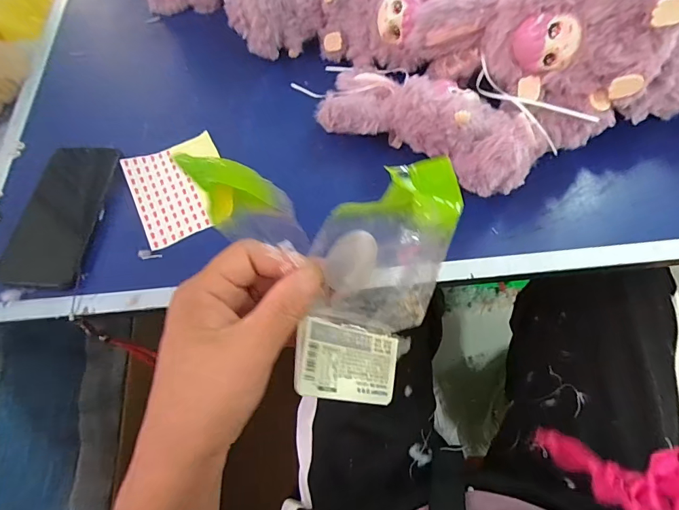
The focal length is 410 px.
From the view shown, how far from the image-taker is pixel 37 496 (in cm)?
43.2

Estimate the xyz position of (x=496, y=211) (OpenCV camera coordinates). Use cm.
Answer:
(15.3, -4.2, 39.6)

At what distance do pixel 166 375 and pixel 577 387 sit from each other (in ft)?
1.366

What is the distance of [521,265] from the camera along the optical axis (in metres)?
0.376

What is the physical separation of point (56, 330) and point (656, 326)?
26.69 inches

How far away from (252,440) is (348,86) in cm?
50.5

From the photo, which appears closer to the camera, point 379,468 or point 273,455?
point 379,468

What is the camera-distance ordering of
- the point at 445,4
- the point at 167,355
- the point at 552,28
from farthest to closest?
1. the point at 445,4
2. the point at 552,28
3. the point at 167,355

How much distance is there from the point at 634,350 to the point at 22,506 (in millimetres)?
637

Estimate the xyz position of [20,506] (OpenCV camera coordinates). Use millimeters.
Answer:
(-321, 252, 410)

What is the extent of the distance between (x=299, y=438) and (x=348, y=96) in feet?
1.236

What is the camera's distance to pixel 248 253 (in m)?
0.228

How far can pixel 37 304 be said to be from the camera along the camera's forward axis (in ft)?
1.279

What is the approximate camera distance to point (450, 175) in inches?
8.96

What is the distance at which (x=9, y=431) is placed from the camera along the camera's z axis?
1.346 feet

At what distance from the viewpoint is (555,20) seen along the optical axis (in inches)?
13.63

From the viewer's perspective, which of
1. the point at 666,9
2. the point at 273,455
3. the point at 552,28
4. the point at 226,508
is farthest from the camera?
the point at 273,455

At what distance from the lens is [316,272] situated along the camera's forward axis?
23.0cm

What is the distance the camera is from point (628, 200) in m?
0.401

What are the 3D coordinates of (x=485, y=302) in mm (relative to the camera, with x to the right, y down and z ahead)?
(322, 106, 899)

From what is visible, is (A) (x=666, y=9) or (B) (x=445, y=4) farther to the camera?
(B) (x=445, y=4)

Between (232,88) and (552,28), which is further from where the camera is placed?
(232,88)

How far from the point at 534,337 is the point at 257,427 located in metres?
0.408
